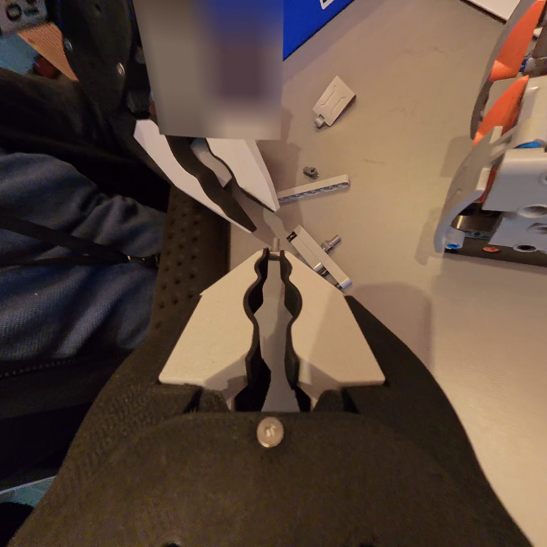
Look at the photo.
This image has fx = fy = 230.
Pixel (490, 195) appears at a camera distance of 71 mm.
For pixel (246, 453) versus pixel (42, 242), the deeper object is pixel (42, 242).
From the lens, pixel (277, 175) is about 247 mm away.
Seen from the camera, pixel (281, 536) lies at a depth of 37 mm.
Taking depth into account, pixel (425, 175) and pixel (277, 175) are 137 mm apart.
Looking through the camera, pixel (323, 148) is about 226 mm away.
